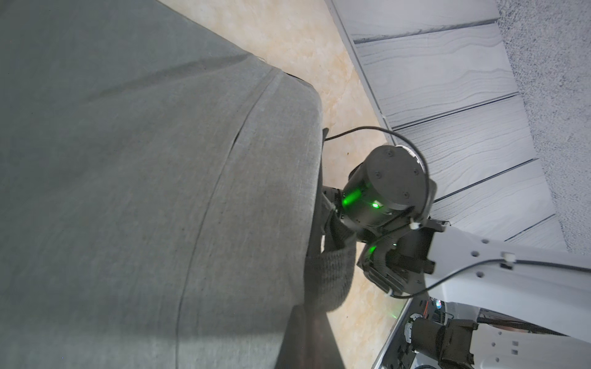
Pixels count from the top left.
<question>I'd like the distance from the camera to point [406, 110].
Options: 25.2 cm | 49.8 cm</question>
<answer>49.8 cm</answer>
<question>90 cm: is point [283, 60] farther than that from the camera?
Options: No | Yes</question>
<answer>No</answer>
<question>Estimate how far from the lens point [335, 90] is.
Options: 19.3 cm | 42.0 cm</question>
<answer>42.0 cm</answer>
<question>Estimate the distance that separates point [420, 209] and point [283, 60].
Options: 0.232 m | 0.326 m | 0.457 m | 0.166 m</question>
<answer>0.326 m</answer>
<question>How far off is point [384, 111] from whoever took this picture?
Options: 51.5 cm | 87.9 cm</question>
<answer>51.5 cm</answer>
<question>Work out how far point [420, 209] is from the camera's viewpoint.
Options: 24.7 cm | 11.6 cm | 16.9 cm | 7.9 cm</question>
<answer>16.9 cm</answer>
